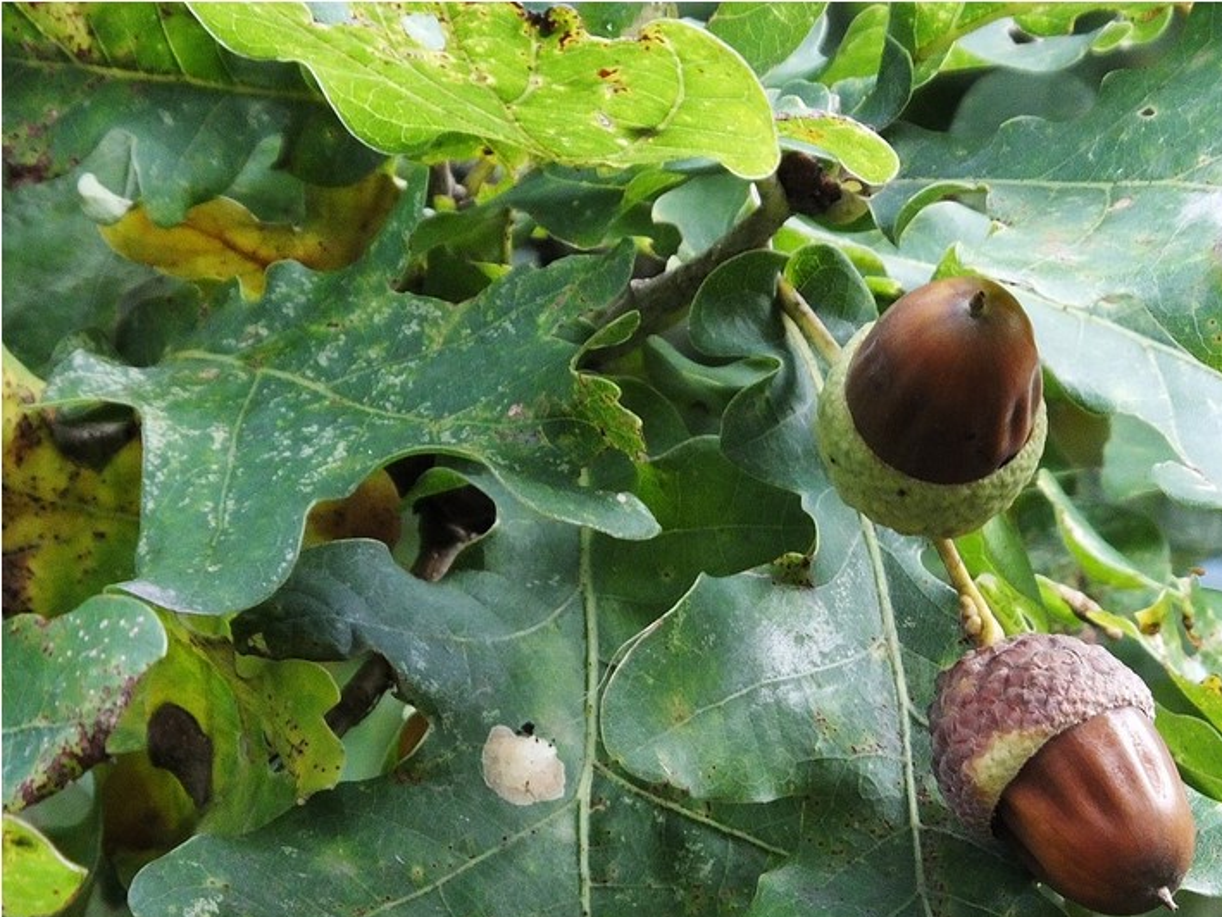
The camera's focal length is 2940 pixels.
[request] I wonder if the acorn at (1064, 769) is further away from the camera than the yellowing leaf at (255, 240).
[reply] no
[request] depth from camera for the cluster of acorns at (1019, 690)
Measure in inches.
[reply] approx. 10.8 in
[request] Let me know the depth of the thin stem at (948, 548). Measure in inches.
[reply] approx. 11.2 in
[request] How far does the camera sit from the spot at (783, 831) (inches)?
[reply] approx. 11.2 in
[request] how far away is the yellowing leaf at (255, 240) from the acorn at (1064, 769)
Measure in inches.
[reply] approx. 4.3 in
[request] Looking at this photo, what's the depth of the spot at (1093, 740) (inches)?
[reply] approx. 10.7 in
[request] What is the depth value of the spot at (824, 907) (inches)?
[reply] approx. 10.6 in
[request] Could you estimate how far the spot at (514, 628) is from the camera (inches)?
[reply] approx. 11.5 in
